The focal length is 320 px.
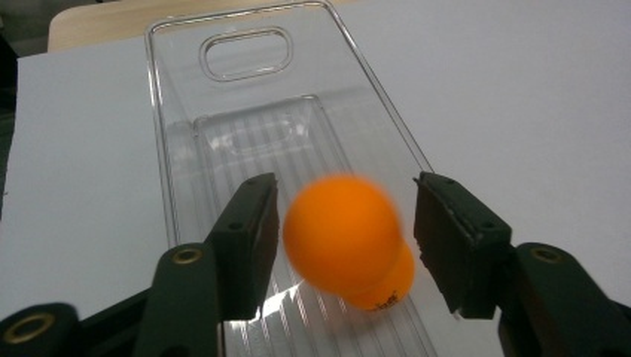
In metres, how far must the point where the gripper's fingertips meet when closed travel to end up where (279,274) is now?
0.083

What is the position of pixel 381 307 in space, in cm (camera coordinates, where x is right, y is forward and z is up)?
(3.0, 14.8, -5.9)

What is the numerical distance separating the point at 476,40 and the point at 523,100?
0.237 ft

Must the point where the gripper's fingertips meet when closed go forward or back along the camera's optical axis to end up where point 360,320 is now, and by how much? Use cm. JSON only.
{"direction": "forward", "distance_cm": 5.2}

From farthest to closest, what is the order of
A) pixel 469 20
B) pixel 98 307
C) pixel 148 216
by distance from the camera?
pixel 469 20 → pixel 148 216 → pixel 98 307

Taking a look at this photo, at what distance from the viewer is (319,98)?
0.240 m

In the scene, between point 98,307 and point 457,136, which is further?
point 457,136

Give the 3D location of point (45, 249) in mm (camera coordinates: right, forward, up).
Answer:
(-152, 180, -39)

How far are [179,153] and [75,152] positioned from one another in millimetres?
70

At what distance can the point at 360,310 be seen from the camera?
16.8 cm

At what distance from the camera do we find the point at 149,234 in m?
0.186

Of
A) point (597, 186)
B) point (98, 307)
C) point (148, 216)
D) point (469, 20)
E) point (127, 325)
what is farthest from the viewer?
point (469, 20)

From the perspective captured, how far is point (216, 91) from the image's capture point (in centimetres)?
21.3

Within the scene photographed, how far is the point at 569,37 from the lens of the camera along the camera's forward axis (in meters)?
0.291

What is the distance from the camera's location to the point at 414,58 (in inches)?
10.55

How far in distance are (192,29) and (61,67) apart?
0.153 metres

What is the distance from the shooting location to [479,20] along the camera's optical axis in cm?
29.9

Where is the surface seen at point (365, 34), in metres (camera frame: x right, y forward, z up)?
(0.043, 0.280, 0.125)

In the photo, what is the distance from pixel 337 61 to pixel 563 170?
0.180 metres

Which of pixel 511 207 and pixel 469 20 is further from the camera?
pixel 469 20

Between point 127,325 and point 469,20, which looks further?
point 469,20

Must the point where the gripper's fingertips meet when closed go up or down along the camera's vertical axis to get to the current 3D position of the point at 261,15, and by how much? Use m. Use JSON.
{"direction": "up", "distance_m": 0.098}

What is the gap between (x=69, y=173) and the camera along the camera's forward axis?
0.203m

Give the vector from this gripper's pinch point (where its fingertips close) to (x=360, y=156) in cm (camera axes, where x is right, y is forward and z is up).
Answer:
(2.1, 10.3, 2.2)

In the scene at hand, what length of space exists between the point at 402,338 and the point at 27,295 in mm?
195

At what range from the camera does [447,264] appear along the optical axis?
0.078 metres

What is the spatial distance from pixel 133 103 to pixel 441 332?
0.248 metres
